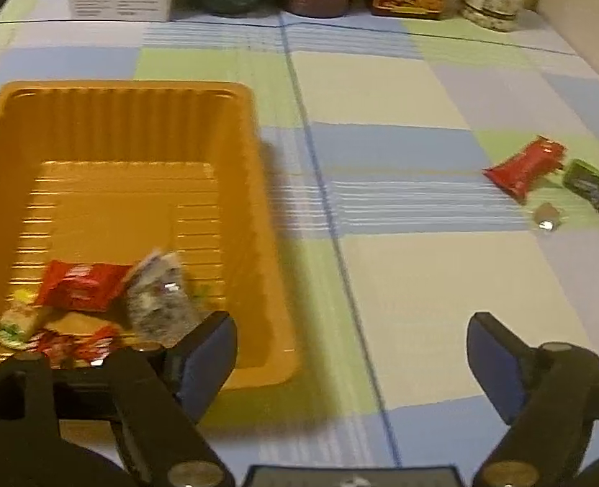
Prompt: Find the depth of the spot at pixel (422, 226). Round it.
Response: 43 centimeters

Prompt: Find the difference in distance from the camera, the spot at pixel (432, 173) versus the spot at pixel (314, 265). Round it.
Response: 8 centimeters

Prompt: Which of these is closer to the viewer: the spot at pixel (243, 53) or the spot at pixel (134, 333)?
Response: the spot at pixel (134, 333)

Prompt: How far off is the spot at pixel (82, 63) from whoever took this picture? Round it.
Response: 54 centimeters

